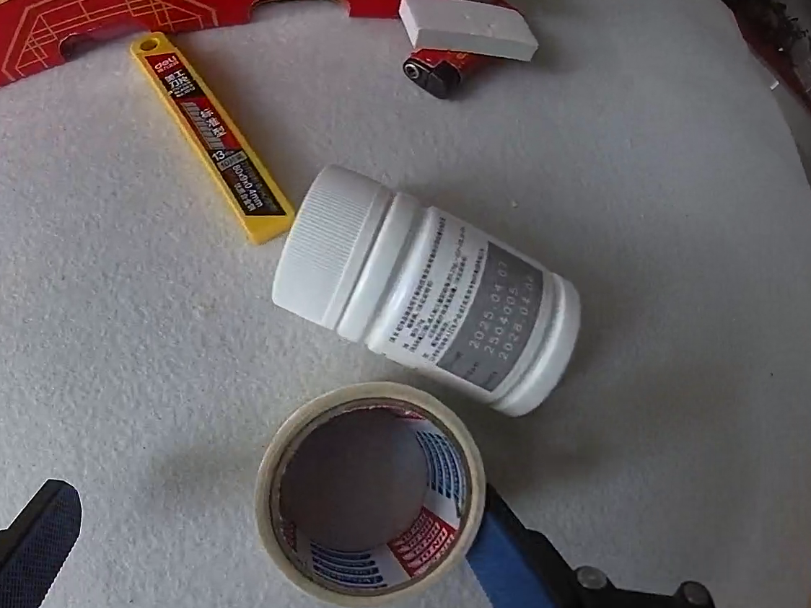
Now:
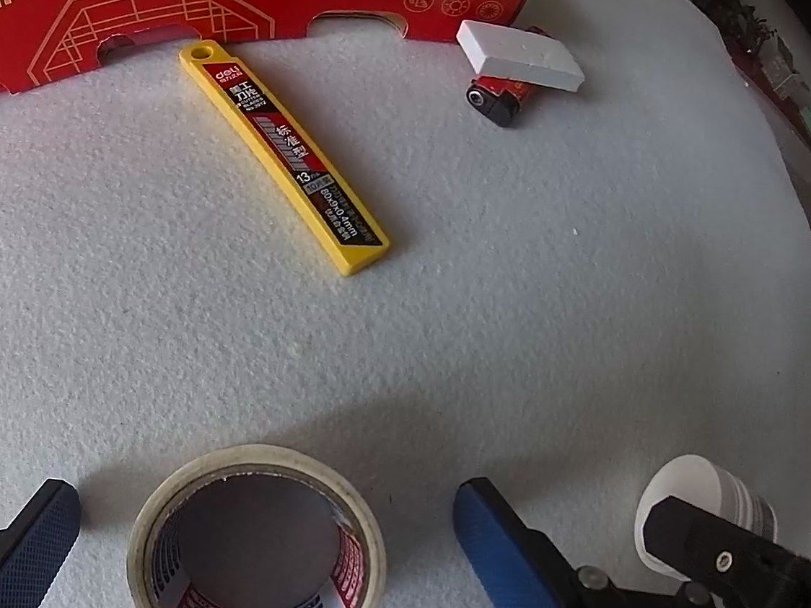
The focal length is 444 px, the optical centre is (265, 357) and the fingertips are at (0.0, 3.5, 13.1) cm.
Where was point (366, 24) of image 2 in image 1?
[311, 5]
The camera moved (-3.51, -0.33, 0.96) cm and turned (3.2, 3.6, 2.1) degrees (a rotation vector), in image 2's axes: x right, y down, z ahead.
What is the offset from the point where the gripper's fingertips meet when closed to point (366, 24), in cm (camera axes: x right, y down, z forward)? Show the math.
In image 1: (311, 5)
Lens distortion: too large to triangulate
Estimated depth ~ 13.6 cm
Right of the camera ~ 4.0 cm
Down from the camera ~ -13.2 cm
From the fingertips = (right, down, depth) - fingertips = (4.0, -13.2, 13.6) - (0.0, 3.5, 13.1) = (4.0, -16.7, 0.5) cm
Would the fingertips close on that exact spot? no
